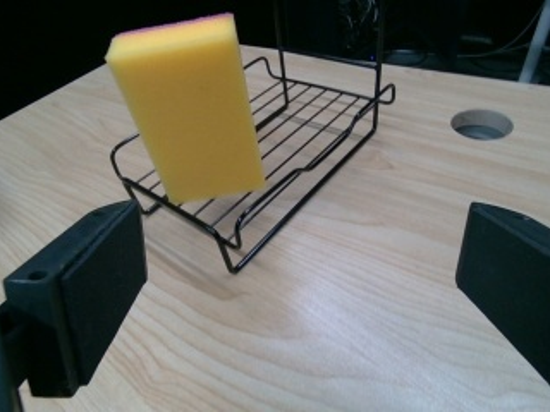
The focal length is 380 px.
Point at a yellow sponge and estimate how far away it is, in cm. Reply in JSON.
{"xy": [174, 62], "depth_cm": 19.8}
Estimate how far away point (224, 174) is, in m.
0.250
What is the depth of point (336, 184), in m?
0.308
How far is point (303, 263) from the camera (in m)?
0.256
